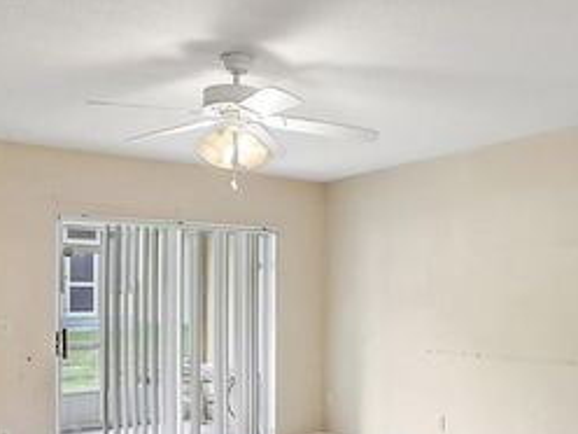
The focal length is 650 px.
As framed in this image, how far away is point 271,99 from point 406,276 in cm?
282

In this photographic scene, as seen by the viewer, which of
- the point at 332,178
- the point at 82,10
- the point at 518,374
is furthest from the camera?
the point at 332,178

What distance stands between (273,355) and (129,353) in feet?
4.45

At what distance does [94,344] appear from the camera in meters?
5.59

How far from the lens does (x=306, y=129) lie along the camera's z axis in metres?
3.31

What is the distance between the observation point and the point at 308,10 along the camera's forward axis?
2.68 metres

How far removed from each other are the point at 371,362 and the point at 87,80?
11.0ft

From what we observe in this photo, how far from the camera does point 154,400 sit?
539 cm

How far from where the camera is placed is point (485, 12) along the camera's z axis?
2.61 meters

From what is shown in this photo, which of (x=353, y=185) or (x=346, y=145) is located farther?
(x=353, y=185)

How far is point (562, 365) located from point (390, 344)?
180 centimetres

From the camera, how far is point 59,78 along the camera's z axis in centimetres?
367

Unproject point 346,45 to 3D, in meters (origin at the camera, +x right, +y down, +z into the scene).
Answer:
(0.28, -0.73, 3.01)

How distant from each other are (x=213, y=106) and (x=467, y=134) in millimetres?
2120

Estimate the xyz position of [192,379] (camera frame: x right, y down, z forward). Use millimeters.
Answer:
(-766, 1349, 5441)

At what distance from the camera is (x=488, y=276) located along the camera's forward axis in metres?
4.73

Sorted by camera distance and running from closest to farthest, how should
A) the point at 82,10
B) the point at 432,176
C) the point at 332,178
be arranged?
the point at 82,10 → the point at 432,176 → the point at 332,178

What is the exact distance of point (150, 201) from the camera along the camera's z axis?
222 inches

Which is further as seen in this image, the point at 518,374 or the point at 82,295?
the point at 82,295

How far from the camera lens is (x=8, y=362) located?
500 cm

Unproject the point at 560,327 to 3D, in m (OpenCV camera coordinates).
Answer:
(1.83, 0.73, 4.11)

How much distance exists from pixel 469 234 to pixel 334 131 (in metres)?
2.08
